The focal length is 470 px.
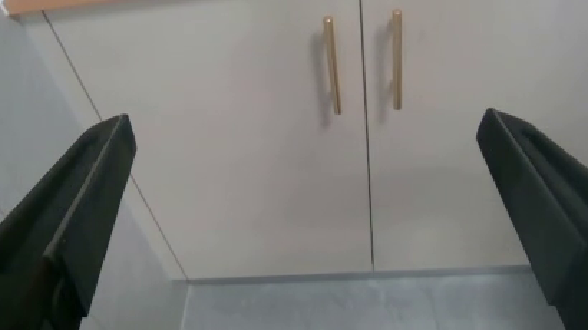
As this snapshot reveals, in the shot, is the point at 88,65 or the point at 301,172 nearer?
the point at 88,65

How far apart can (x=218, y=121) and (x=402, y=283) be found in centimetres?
61.3

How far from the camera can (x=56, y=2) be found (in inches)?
21.36

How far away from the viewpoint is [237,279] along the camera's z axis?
1.105 meters

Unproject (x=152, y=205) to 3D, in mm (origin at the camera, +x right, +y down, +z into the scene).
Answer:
(-259, 74, 829)

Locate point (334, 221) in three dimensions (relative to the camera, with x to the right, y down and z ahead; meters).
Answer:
(0.073, 0.104, 0.862)

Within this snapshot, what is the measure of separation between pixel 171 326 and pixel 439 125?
27.77 inches

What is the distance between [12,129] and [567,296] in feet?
2.024

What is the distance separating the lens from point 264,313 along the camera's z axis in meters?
1.052

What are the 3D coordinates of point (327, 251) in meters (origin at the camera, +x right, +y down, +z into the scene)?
(0.064, 0.174, 0.934)

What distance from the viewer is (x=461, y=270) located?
1059mm

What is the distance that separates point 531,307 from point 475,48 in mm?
651

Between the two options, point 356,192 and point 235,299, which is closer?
point 356,192

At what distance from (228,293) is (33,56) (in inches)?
27.62

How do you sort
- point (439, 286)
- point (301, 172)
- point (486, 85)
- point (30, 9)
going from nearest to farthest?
point (30, 9) → point (486, 85) → point (301, 172) → point (439, 286)

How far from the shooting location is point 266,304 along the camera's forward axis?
1067 mm

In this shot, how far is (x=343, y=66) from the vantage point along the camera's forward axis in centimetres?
62.0

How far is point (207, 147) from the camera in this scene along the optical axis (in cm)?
72.5

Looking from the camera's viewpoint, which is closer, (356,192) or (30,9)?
(30,9)

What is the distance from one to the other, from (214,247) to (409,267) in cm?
40.5

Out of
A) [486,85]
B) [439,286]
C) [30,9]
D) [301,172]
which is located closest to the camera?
[30,9]

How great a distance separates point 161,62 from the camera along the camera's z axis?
2.008ft

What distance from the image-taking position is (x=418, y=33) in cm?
58.3
